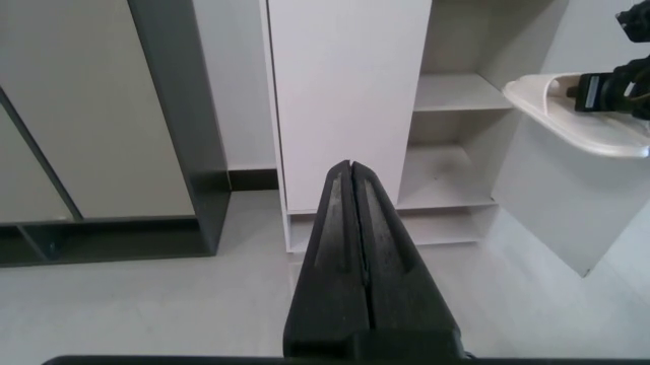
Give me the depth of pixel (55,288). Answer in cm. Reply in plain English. Relative to the camera, pixel (55,288) sits at a depth of 67.2 cm.
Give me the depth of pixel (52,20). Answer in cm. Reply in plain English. Relative to the camera, pixel (52,20) sits at a depth of 42.7 cm.
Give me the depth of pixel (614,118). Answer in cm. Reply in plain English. Relative to the camera, pixel (614,118) sits at a depth of 31.2 cm.
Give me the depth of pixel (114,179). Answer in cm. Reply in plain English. Relative to the camera, pixel (114,179) sits at a depth of 58.4 cm.
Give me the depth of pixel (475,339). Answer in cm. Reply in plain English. Relative to the camera, pixel (475,339) sits at a depth of 60.4 cm.
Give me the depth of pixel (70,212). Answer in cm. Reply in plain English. Relative to the camera, pixel (70,212) sits at a depth of 62.0 cm.
